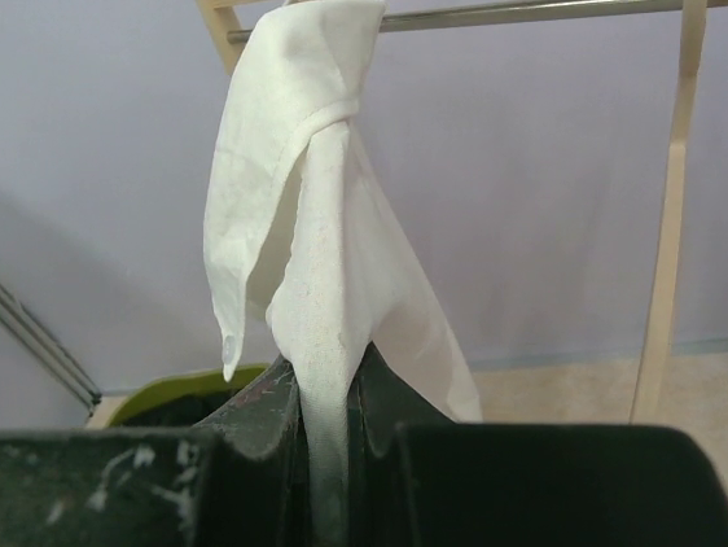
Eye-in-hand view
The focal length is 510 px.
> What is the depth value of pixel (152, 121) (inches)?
The depth is 24.5 inches.
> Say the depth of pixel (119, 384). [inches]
It's 39.4 inches away.
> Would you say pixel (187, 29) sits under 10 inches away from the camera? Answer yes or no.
No
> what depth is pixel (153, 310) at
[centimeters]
Somewhere near 84.9 centimeters.
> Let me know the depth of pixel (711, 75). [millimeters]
Approximately 512 millimeters.
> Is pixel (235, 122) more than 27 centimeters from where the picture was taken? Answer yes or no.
No
